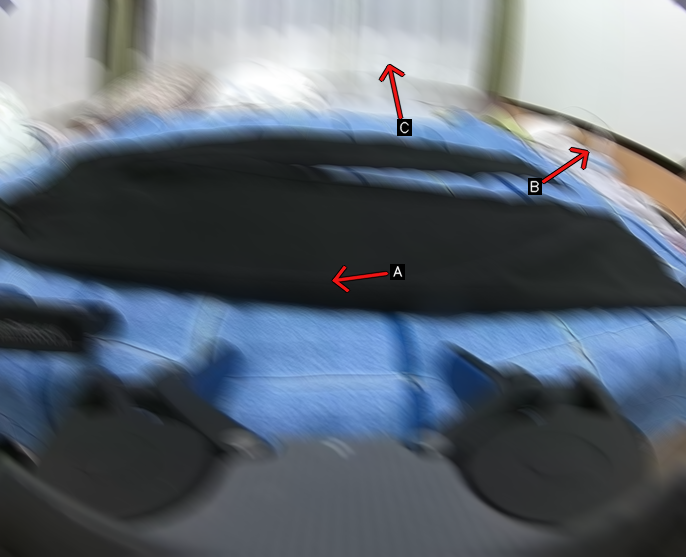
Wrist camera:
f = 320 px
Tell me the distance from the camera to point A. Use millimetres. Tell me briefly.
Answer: Point A sits 185 millimetres from the camera.
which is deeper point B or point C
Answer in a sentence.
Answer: From the camera's viewpoint, the farther of point B and point C is point C.
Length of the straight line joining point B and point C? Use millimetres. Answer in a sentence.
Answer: The straight-line distance between point B and point C is 1193 millimetres.
